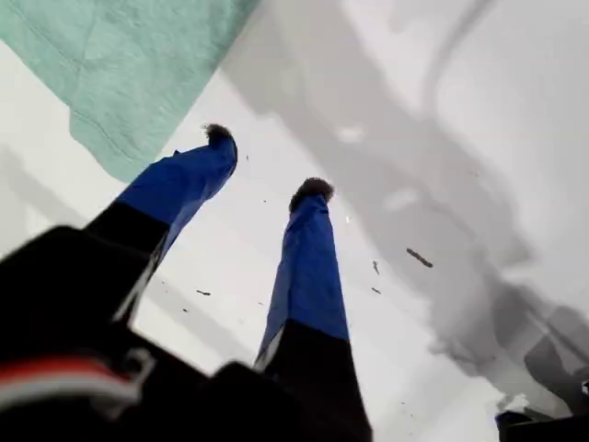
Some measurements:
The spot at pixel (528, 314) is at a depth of 0.221 meters.
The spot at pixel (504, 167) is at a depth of 0.184 meters.
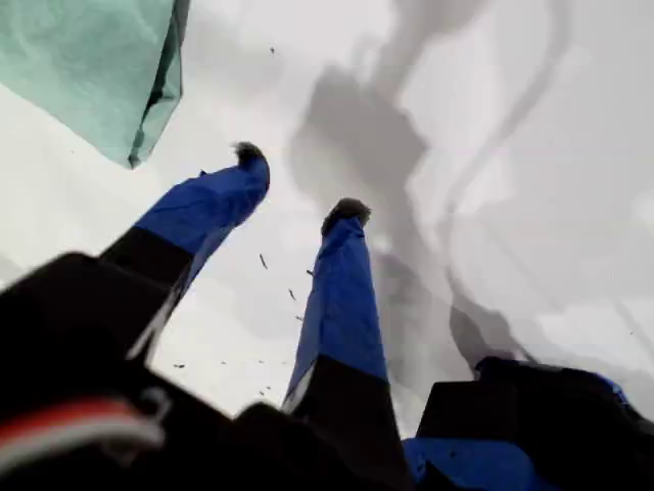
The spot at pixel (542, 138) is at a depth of 0.245 meters.
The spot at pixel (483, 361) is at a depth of 0.285 meters.
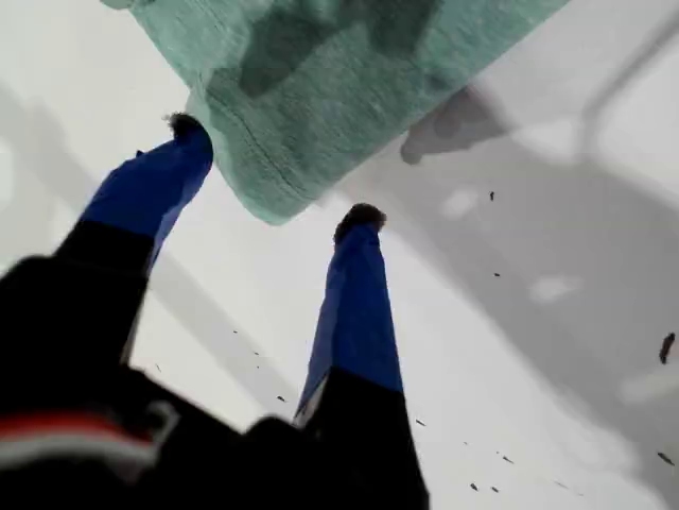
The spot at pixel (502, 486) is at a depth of 0.208 meters.
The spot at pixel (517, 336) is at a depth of 0.160 meters.
